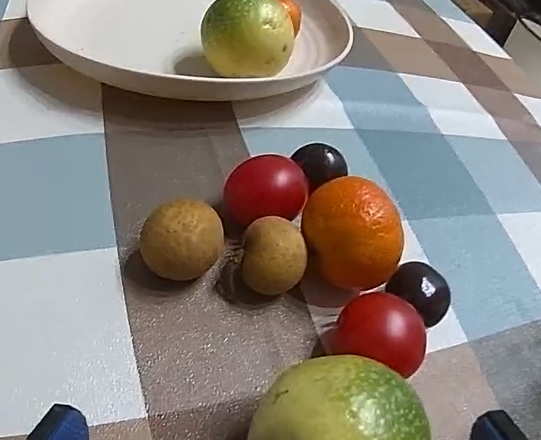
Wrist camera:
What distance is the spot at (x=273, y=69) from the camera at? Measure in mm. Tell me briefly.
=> 229 millimeters.
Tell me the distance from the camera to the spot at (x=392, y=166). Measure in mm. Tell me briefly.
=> 241 millimeters from the camera.
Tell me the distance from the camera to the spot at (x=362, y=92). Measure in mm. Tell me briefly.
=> Roughly 281 millimeters.
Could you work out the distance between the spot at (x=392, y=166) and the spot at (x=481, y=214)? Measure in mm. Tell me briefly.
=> 56 millimeters or so.
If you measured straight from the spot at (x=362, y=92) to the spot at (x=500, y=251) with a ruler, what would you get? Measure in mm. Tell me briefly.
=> Looks like 127 millimeters.
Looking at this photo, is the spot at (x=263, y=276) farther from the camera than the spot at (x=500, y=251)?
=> No.
